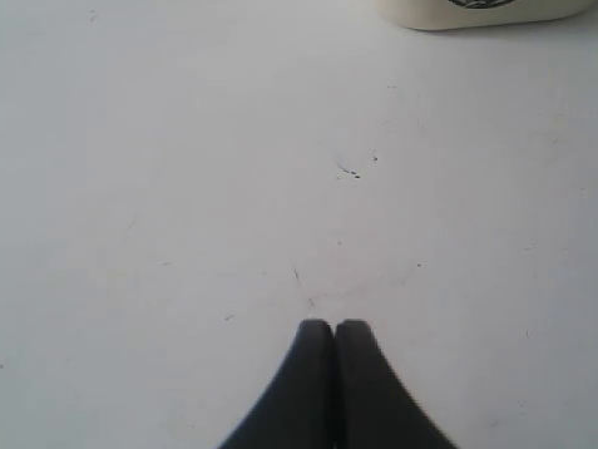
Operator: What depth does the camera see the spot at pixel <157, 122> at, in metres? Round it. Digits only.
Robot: 0.37
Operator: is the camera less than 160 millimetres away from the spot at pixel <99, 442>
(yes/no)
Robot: No
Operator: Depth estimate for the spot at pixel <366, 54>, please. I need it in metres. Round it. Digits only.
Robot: 0.40
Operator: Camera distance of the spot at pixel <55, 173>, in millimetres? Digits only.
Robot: 345
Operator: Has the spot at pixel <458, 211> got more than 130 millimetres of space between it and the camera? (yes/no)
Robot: Yes
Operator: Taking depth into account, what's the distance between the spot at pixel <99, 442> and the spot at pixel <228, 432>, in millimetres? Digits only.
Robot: 48
